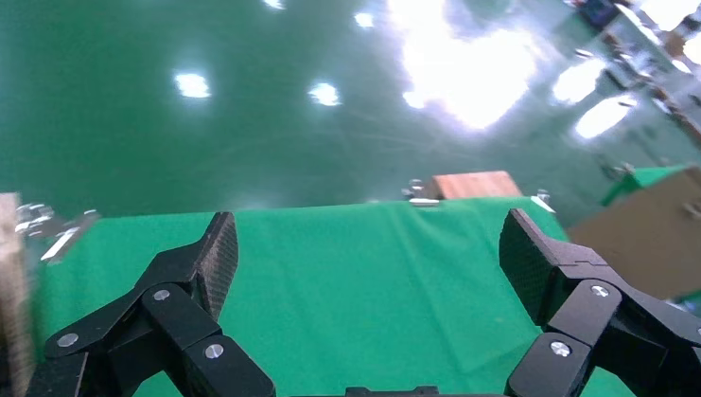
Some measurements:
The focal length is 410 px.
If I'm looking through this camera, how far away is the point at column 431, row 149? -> 96.5 in
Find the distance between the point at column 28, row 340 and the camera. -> 15.8 in
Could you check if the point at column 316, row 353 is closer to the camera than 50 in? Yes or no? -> yes
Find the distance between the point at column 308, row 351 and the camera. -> 22.4 in
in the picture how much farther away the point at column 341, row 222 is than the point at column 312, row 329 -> 5.9 in
